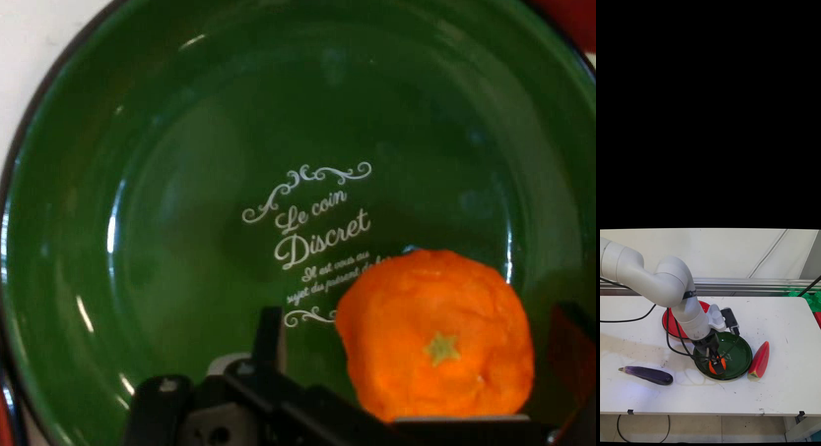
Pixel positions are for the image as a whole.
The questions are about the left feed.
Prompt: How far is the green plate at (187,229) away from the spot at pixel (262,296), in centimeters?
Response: About 4.0 cm apart.

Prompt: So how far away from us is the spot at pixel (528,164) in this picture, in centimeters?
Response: Close to 22.5 cm.

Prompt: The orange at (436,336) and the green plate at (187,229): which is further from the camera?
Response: It would be the green plate.

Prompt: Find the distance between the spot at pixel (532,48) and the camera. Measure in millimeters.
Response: The spot at pixel (532,48) sits about 207 mm away.

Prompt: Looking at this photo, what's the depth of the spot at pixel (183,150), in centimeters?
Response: I'd say 23.7 cm.

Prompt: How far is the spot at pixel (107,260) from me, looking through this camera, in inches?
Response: The spot at pixel (107,260) sits about 9.2 in away.

